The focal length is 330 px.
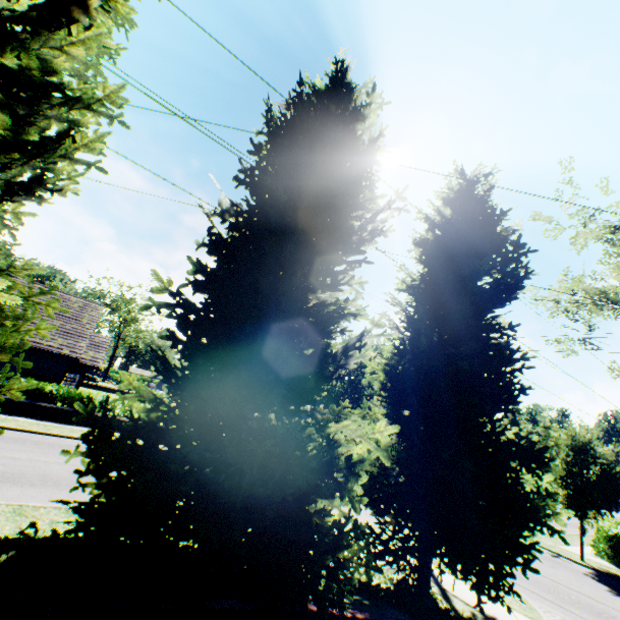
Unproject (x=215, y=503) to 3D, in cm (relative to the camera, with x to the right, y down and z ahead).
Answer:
(-118, 242, 414)

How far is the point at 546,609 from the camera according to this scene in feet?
29.7

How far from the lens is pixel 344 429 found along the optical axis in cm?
534

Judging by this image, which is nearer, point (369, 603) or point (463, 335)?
point (369, 603)

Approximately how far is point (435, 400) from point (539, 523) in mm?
3023

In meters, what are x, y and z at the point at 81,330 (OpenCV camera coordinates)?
(-15.75, 1.37, 22.88)

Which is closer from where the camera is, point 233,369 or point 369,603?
point 233,369

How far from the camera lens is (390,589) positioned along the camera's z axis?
6.94m

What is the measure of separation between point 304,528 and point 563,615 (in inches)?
394

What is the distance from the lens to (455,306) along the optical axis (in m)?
8.90

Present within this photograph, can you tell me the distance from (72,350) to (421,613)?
74.9 feet

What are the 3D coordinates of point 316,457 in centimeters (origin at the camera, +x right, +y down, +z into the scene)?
(8, 185, 412)

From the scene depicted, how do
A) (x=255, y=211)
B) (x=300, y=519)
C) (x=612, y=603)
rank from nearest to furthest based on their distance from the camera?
(x=300, y=519) < (x=255, y=211) < (x=612, y=603)

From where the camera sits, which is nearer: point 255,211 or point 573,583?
point 255,211

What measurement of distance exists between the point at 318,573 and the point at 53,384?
20.9m

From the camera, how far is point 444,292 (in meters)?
8.84

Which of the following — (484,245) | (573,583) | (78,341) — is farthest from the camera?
(78,341)

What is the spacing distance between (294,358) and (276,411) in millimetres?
1639

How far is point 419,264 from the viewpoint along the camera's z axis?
11122mm

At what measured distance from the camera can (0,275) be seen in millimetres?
4178

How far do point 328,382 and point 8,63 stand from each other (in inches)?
223

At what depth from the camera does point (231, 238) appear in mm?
6513

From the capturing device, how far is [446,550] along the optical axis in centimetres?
651
